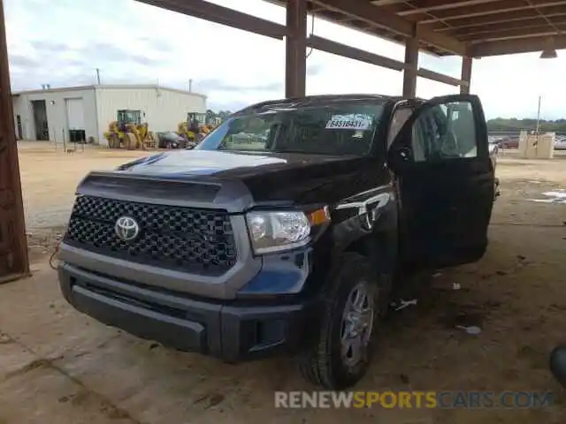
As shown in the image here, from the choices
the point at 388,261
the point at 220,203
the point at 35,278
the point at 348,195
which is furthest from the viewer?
the point at 35,278

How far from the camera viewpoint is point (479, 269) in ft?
15.0

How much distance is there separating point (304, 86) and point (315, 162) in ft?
15.0

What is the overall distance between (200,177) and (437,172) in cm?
187

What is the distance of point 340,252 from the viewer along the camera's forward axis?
7.24 ft

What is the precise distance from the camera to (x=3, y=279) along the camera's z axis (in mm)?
4035

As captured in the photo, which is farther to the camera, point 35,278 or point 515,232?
point 515,232

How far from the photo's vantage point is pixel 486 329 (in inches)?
126

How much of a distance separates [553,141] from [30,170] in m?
24.3

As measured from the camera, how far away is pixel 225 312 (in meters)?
1.88

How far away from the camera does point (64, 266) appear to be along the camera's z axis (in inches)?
95.8

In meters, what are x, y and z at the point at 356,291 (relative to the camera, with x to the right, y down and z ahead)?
(0.39, 0.42, 2.37)

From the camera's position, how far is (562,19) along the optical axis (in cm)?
877

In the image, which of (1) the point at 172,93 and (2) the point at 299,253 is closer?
(2) the point at 299,253

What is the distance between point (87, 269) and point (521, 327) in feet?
9.59

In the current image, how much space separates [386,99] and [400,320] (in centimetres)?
164

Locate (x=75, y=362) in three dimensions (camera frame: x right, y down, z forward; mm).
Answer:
(-1255, 913, 2709)

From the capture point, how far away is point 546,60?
394 inches

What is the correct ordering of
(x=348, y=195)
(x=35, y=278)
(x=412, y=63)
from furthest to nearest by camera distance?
(x=412, y=63) → (x=35, y=278) → (x=348, y=195)

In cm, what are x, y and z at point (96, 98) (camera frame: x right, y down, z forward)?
(-1509, -921, 3628)

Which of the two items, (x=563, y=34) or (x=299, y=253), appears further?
(x=563, y=34)

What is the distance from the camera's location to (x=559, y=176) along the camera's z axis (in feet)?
46.7

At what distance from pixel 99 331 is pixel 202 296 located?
1.56 m
